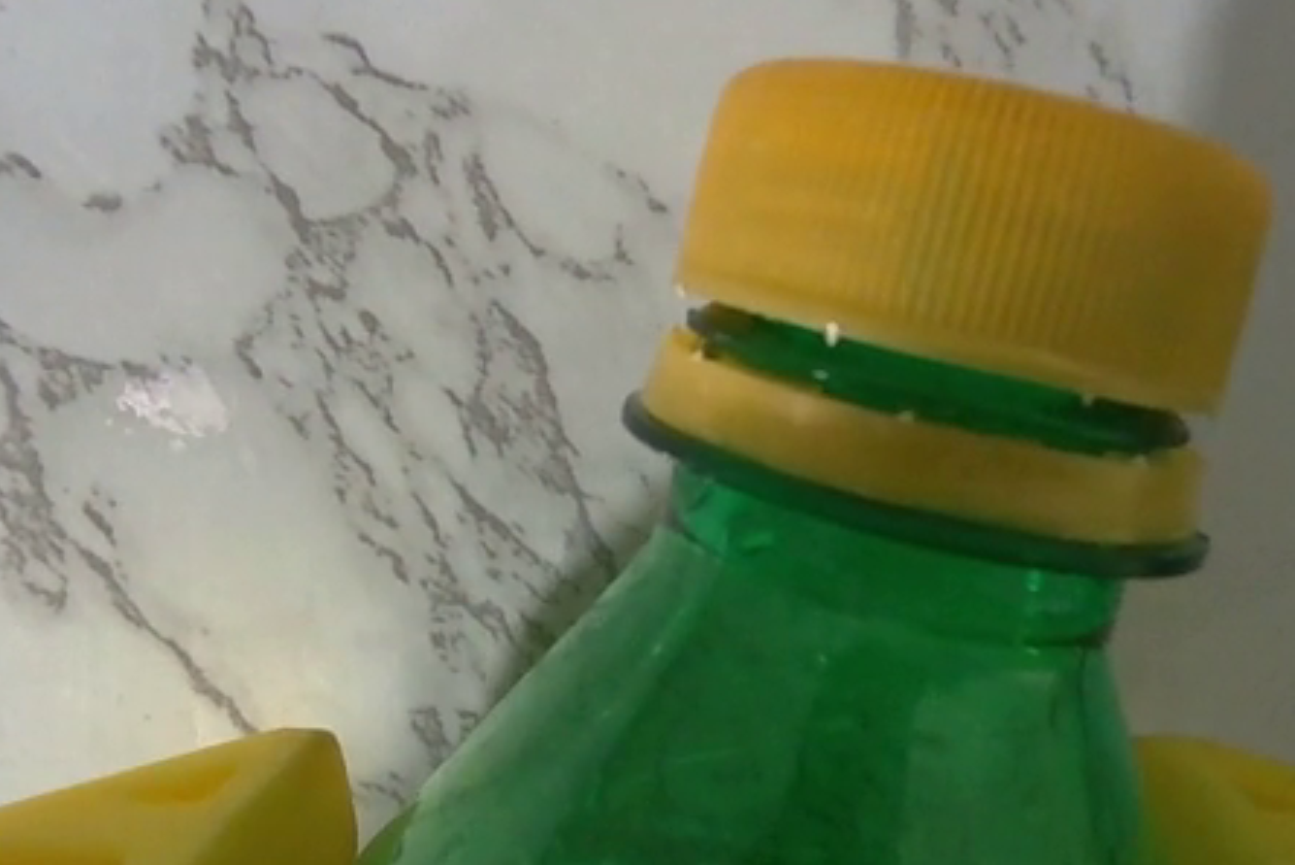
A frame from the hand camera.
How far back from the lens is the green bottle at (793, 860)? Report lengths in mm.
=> Approximately 64 mm
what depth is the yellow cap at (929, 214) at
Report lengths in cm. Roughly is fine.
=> Approximately 6 cm
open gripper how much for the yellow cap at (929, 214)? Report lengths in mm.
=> Approximately 16 mm
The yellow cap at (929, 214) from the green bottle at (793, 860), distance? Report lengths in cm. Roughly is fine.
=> Approximately 4 cm
